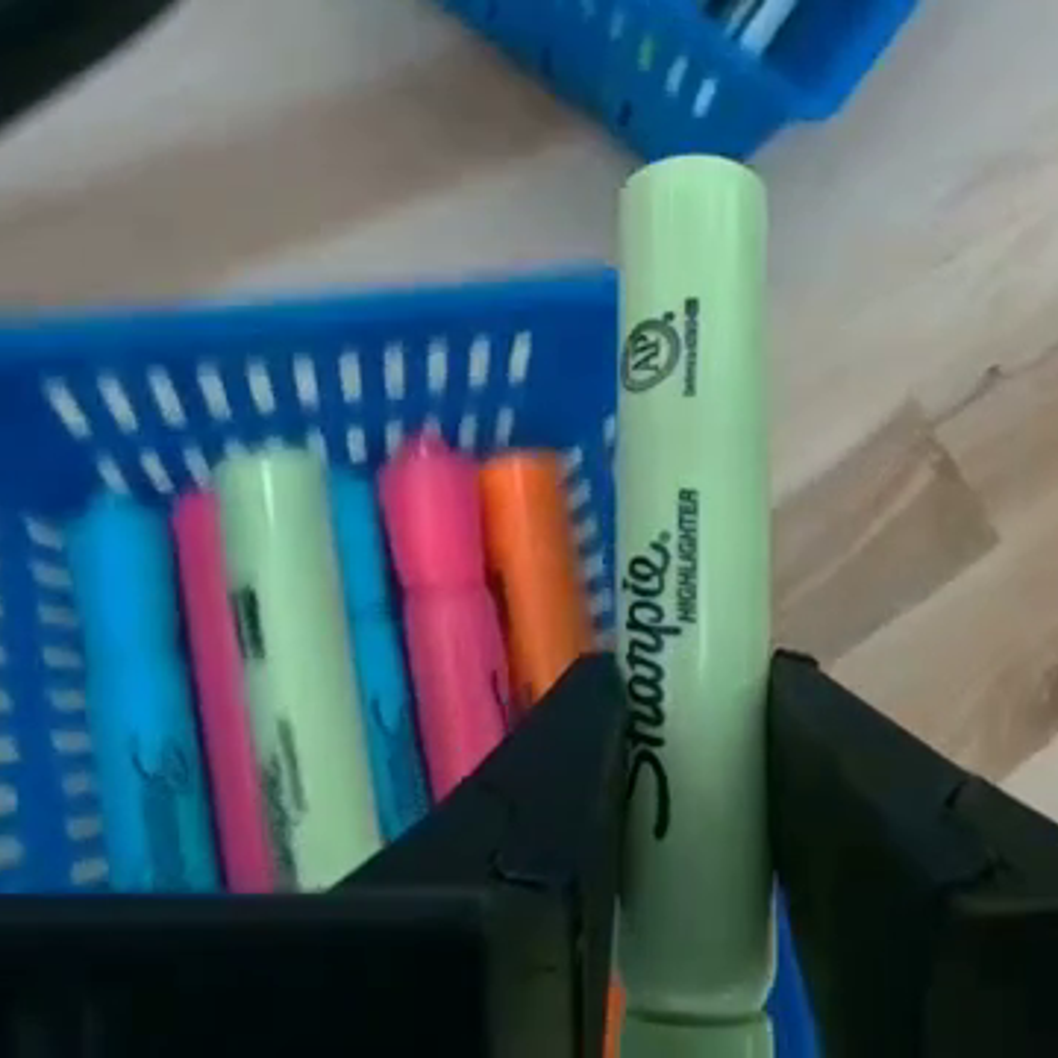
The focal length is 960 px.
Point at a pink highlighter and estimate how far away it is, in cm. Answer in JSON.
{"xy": [430, 480], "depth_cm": 16.4}
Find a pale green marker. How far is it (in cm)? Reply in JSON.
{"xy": [692, 439], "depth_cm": 10.3}
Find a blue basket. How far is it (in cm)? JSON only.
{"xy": [645, 63], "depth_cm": 18.0}
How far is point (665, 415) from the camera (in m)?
0.104
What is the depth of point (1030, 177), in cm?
24.6
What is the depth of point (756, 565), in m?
0.103
